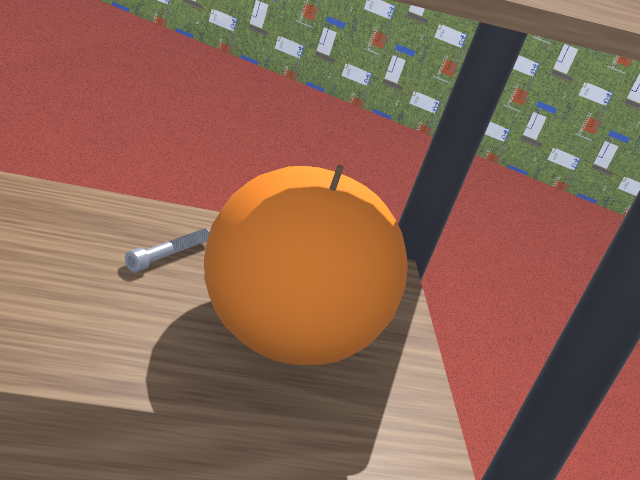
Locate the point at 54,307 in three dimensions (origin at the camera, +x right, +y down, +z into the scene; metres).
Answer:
(-0.103, 0.026, 0.407)

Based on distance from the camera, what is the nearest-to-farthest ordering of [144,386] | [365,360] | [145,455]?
[145,455] < [144,386] < [365,360]

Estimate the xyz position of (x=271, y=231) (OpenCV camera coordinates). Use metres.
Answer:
(-0.017, -0.003, 0.378)

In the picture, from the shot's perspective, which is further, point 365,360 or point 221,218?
point 365,360

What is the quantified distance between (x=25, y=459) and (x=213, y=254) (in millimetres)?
100

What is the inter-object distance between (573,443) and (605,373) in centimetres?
3.2

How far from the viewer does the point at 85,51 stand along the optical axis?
131.86 inches

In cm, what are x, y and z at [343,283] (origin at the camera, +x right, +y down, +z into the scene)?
(0.8, 1.6, 37.6)

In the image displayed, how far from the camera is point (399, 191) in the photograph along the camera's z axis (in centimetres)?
320.1

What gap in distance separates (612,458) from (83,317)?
2.26 m

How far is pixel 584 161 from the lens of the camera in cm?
345.2

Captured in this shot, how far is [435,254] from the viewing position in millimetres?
2970

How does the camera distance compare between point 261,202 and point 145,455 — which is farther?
point 261,202

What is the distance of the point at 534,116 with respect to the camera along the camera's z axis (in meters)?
3.43

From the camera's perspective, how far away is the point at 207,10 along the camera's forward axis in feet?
11.76

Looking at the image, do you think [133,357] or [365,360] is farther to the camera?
[365,360]

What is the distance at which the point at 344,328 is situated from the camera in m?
0.38

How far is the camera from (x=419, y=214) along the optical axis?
1.619 ft

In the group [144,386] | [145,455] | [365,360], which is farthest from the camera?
[365,360]

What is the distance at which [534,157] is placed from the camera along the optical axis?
11.470 feet

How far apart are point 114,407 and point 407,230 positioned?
183 mm

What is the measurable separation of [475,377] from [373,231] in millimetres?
2238

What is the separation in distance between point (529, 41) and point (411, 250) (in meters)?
2.95
